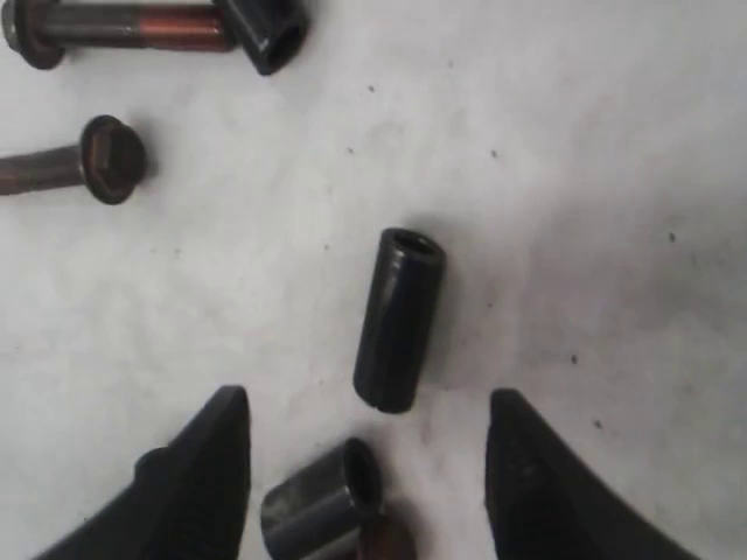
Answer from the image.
What's the minimum gripper opening that fits around the black sleeve, in cm? Tell me briefly.
Just about 1.6 centimetres.
Longest visible extent of the black sleeve, in cm? Tell me briefly.
It's 4.4 centimetres long.
How far does the black sleeve lie from the point of view of this shot, in cm? Tell me briefly.
The camera is 13.4 centimetres from the black sleeve.
